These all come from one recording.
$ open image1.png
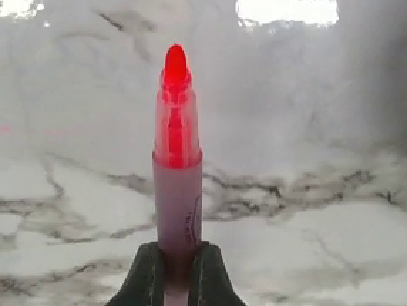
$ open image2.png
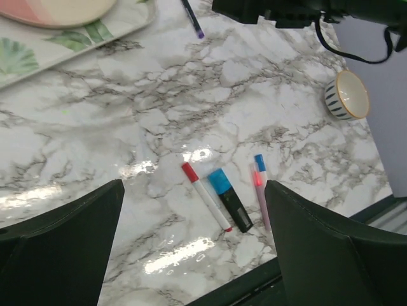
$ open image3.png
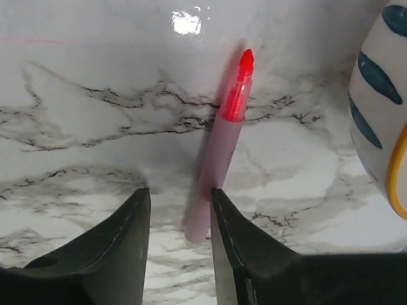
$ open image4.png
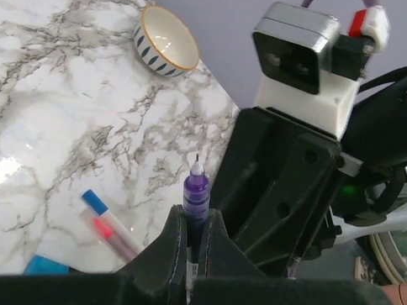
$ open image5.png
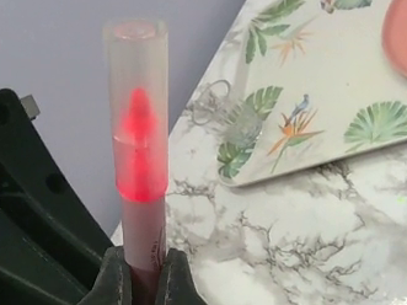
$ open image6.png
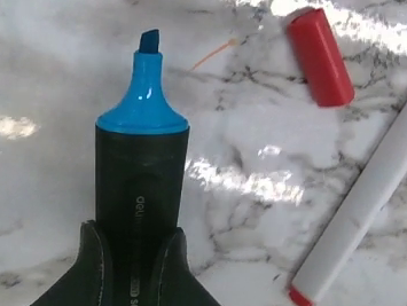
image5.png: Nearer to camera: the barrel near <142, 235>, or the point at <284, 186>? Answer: That would be the barrel near <142, 235>.
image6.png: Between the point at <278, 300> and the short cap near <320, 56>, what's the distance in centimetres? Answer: ~10.0 cm
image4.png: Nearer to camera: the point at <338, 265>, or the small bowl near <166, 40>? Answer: That's the small bowl near <166, 40>.
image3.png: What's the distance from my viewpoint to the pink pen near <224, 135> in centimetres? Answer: The depth is 13.7 cm.
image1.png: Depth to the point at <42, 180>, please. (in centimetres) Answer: Maybe 17.0 cm.
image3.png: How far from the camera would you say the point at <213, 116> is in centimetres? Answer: Roughly 13.7 cm from the viewpoint.
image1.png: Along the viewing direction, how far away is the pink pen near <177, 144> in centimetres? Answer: Estimated at 11.8 cm.
